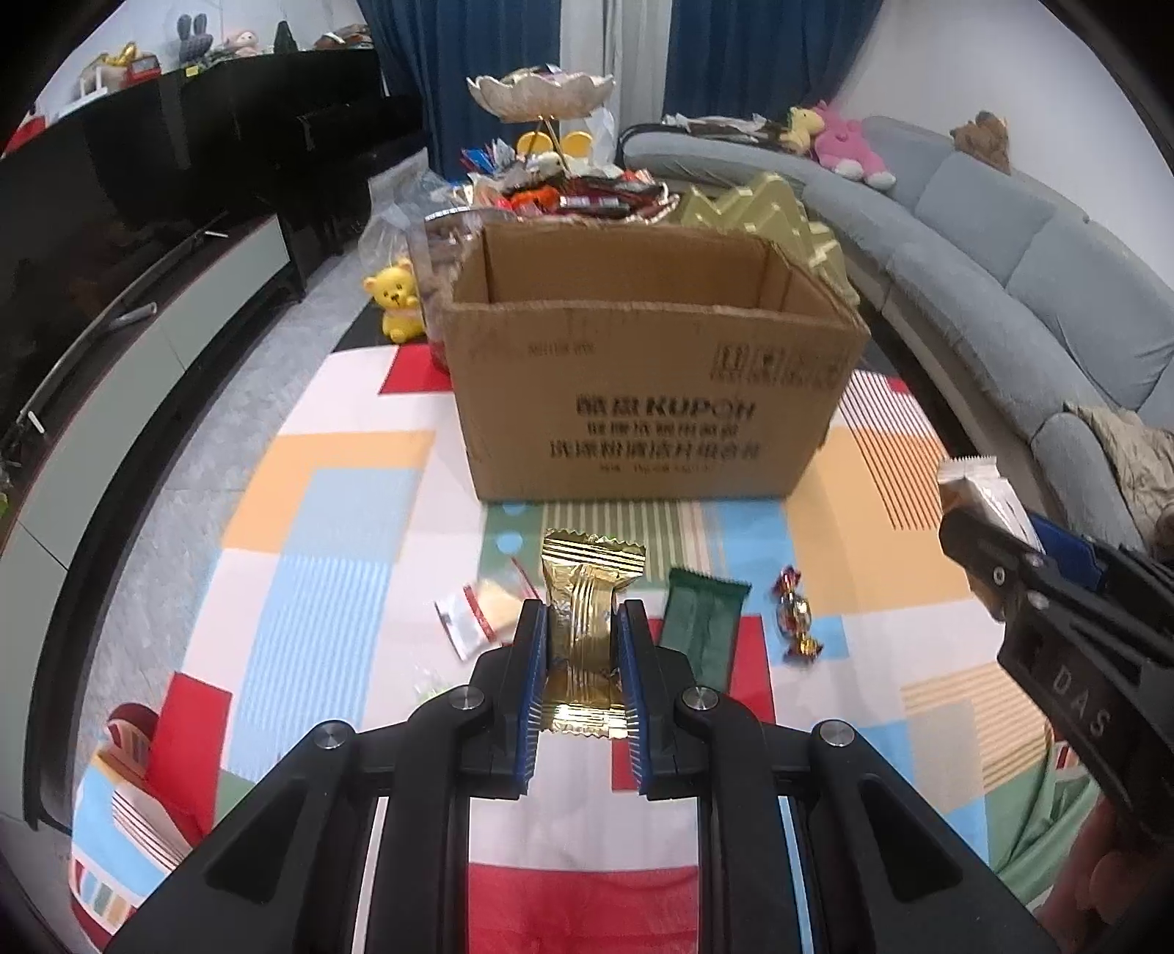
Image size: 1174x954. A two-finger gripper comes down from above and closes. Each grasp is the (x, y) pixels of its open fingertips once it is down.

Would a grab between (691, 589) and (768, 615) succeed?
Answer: No

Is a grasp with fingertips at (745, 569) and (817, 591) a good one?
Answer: Yes

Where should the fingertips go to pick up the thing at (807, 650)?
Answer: [[759, 619], [820, 613]]

